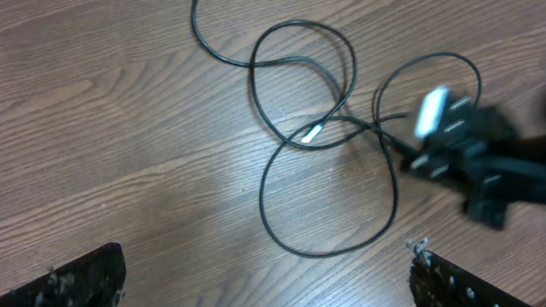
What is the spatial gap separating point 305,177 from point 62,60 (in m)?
0.321

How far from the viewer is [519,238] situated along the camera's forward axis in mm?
404

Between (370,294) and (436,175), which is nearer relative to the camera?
(436,175)

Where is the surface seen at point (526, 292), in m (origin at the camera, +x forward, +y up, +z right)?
(0.398, -0.191, 0.347)

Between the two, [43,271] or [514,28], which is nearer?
[43,271]

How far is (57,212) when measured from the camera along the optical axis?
12.88 inches

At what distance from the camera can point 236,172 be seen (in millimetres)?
359

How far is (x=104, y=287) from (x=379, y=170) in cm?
35.5

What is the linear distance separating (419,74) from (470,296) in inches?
15.64

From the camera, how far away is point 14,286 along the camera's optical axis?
1.032 ft

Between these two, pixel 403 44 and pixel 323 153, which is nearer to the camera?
pixel 323 153

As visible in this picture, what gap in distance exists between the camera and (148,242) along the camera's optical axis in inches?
13.28

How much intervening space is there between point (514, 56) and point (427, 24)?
14.2 centimetres

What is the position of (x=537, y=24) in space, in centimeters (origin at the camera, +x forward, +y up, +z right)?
(44.0, 19.3, 39.5)

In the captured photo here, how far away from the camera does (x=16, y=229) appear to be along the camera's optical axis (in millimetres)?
320

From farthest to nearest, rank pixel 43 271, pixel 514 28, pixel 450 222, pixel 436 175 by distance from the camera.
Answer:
pixel 514 28 → pixel 450 222 → pixel 43 271 → pixel 436 175

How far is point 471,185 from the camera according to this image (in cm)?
24.6

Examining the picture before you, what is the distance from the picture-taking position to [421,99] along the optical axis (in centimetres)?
40.2

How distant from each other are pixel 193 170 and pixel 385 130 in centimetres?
25.1

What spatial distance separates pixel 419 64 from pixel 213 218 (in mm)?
343

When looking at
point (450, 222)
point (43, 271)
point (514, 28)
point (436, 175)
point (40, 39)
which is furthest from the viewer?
point (514, 28)

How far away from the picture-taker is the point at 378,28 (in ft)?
1.323

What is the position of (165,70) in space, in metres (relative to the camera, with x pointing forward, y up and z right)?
(0.359, 0.101, -0.131)
